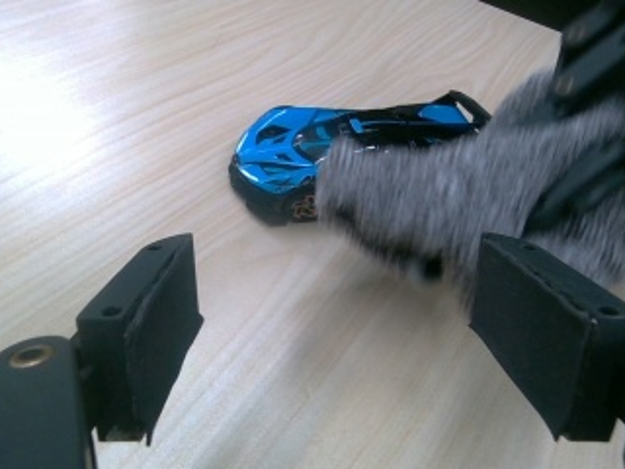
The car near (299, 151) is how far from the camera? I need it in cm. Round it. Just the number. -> 21
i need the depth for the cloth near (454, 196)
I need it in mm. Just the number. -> 148
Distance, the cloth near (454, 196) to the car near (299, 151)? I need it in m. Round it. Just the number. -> 0.09
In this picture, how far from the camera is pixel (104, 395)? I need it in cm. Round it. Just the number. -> 7
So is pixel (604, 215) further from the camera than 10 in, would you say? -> no
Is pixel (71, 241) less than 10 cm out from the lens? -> no
